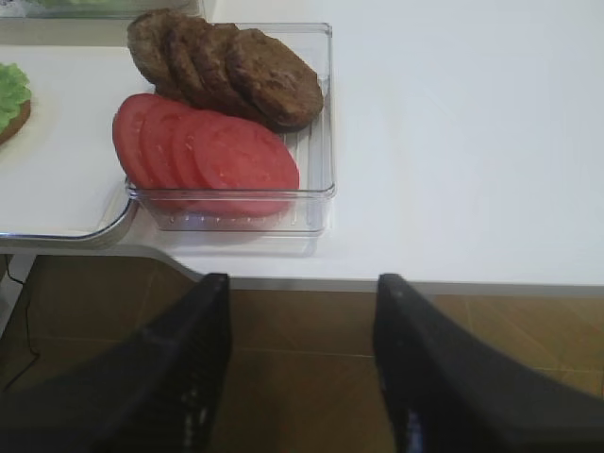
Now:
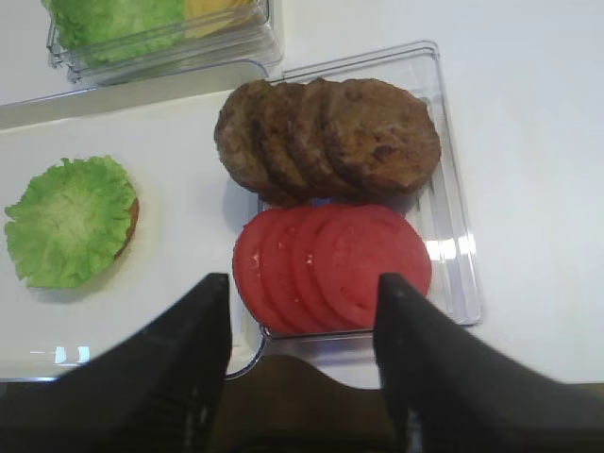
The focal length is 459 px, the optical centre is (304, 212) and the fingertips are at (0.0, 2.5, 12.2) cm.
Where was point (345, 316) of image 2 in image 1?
[213, 185]
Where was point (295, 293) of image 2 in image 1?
[169, 160]
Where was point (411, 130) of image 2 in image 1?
[302, 84]
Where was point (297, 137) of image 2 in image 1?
[203, 47]
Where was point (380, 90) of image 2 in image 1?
[281, 48]
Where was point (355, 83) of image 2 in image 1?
[261, 33]
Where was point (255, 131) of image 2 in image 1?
[166, 37]
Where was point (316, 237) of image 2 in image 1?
[200, 126]
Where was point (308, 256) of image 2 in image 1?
[189, 137]
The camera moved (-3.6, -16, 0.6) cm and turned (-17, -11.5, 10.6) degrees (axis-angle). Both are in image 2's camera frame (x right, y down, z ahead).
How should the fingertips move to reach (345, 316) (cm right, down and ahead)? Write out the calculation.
Same point in image 1: (213, 185)
Lens distortion: small
Corrected for the turn = (213, 185) rotated by (17, 11.5, -10.6) degrees = (287, 54)
Parallax in y = 54 - 316 = -262 px
Pixels from centre = 54 - 212 = -158 px
Depth = (focal length * move down - pixels from centre * move ahead) / parallax = (459 * (-16) - (-158) * 0.6) / (-262) = (-7344 - (-94.8)) / (-262) = -7249.2 / (-262) = 27.7 cm
Right of the camera = (x - centre x) * depth / focal length = (345 - 304) * 27.7 / 459 = 2.5 cm
Down from the camera = (y - centre y) * depth / focal length = (316 - 212) * 27.7 / 459 = 6.3 cm
From the fingertips = (right, down, depth) - fingertips = (2.5, 6.3, 27.7) - (0.0, 2.5, 12.2) = (2.5, 3.8, 15.5) cm
Between the fingers? no
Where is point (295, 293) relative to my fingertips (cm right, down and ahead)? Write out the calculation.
Same point in image 1: (169, 160)
Lens distortion: small
Corrected for the turn = (169, 160) rotated by (17, 11.5, -10.6) degrees = (238, 38)
Parallax in y = 38 - 293 = -255 px
Pixels from centre = 38 - 212 = -174 px
Depth = (focal length * move down - pixels from centre * move ahead) / parallax = (459 * (-16) - (-174) * 0.6) / (-255) = (-7344 - (-104.4)) / (-255) = -7239.6 / (-255) = 28.4 cm
Right of the camera = (x - centre x) * depth / focal length = (295 - 304) * 28.4 / 459 = -0.6 cm
Down from the camera = (y - centre y) * depth / focal length = (293 - 212) * 28.4 / 459 = 5.0 cm
From the fingertips = (right, down, depth) - fingertips = (-0.6, 5.0, 28.4) - (0.0, 2.5, 12.2) = (-0.6, 2.5, 16.2) cm
Between the fingers? no
